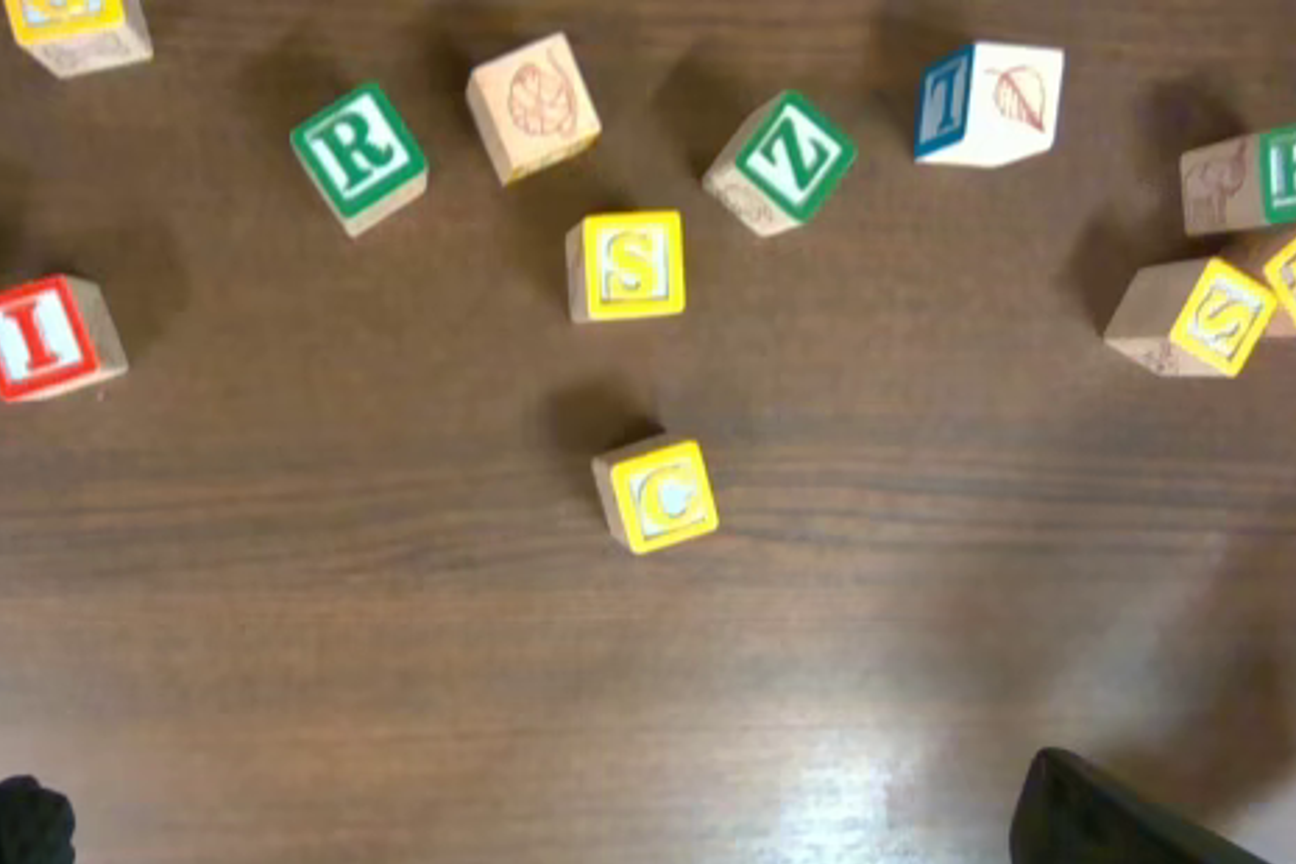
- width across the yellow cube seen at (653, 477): 3.3 centimetres
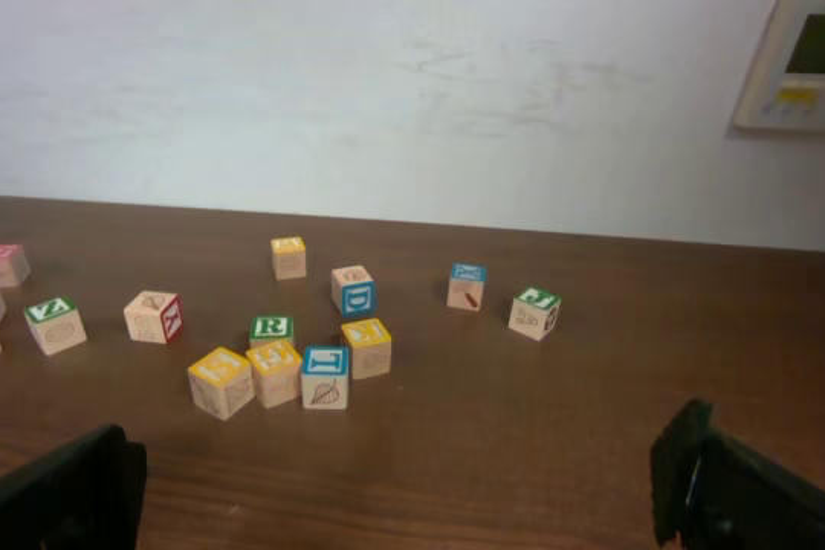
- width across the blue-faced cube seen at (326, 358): 3.0 centimetres
